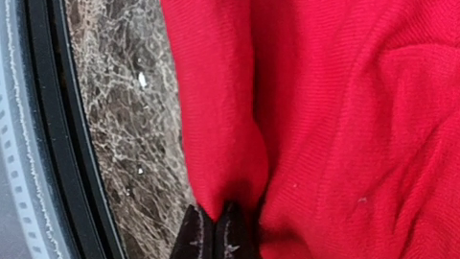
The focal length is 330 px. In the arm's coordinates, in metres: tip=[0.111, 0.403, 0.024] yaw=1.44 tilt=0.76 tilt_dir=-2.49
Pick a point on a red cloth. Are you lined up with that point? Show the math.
Red cloth: pixel (353, 100)
Where the gripper would land if lowered vertically: (244, 203)
Offset right in the image ≈ 0.031 m
Offset up in the image ≈ 0.032 m
Image right, in the arm's axes = (cos(yaw), sin(yaw)) = (cos(1.44), sin(1.44)) = (0.130, 0.991)
Image up, in the arm's axes = (-sin(yaw), cos(yaw)) = (-0.991, 0.130)
Move = offset right × image right + offset up × image up = 0.031 × (0.130, 0.991) + 0.032 × (-0.991, 0.130) = (-0.028, 0.035) m
Goal = tip + move = (0.111, 0.403) + (-0.028, 0.035) = (0.083, 0.438) m
Distance to move = √((-0.028)² + 0.035²) = 0.045 m
Lined up (within 0.02 m)? 0.045 ≥ 0.02, so no
